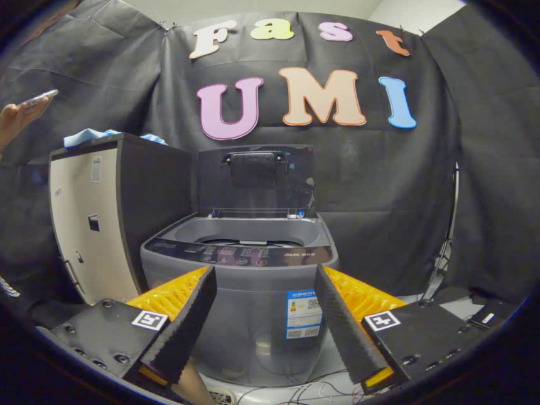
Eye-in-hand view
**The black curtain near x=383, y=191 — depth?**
28.3 inches

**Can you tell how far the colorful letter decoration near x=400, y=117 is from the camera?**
26.7 inches

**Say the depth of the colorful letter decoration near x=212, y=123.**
31.0 inches

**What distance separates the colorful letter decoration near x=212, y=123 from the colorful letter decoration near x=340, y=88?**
21.4 inches

